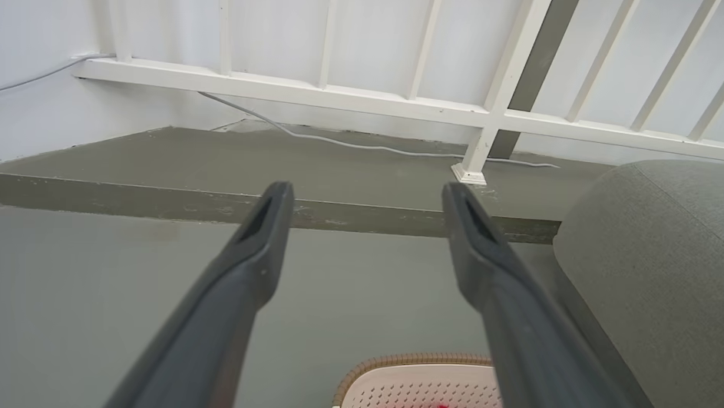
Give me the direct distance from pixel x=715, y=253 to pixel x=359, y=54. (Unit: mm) Roughly 810 mm in a straight line.
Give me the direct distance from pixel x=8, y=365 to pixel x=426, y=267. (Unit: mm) Roughly 672 mm in a straight line.
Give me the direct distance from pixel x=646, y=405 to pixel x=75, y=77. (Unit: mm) Roughly 1069 mm in a straight line.
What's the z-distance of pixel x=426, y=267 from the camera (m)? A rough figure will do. I'd say 0.78 m.
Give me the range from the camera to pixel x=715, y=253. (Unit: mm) 458 mm.
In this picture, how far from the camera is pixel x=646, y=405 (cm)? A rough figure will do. About 51 cm from the camera.
